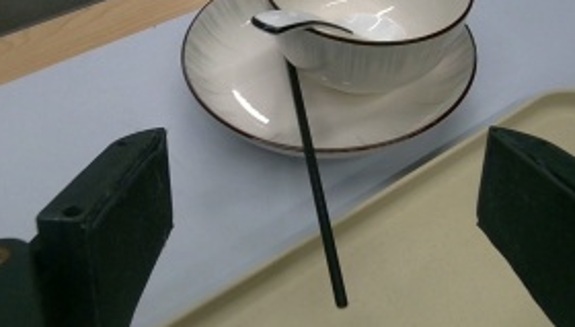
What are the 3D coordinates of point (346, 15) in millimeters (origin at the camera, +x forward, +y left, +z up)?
(280, -37, 95)

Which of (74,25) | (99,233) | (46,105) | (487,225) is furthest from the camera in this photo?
(74,25)

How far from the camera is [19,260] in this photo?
62mm

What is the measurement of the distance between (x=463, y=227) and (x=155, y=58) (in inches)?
9.05

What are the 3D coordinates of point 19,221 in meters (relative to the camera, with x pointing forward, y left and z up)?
(0.237, 0.144, -0.031)

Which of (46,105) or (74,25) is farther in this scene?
(74,25)

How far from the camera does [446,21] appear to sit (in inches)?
9.75

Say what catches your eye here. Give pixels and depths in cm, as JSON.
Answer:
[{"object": "saucer", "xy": [224, 85], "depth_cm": 28.0}, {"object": "white spoon", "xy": [296, 25], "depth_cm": 19.4}]

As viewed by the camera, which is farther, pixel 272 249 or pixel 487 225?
pixel 272 249

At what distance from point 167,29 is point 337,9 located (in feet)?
0.448

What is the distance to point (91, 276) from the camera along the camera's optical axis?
6.6cm

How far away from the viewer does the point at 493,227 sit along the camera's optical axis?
97mm

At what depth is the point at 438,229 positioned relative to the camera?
8.83 inches

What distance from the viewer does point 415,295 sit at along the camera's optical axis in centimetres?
20.6

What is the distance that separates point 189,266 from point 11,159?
13.7 centimetres

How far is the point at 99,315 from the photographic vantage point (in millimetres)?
69

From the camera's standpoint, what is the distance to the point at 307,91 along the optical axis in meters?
0.280
